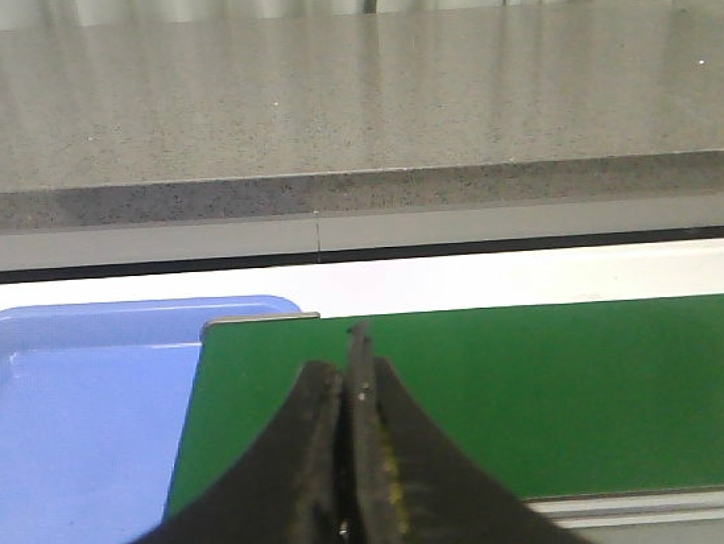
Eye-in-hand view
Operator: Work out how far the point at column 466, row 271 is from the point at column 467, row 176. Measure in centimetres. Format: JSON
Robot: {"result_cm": 8.8}
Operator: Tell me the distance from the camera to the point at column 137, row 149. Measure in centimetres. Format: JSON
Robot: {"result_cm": 62.1}
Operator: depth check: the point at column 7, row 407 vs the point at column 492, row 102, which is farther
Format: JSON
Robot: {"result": "point at column 492, row 102"}
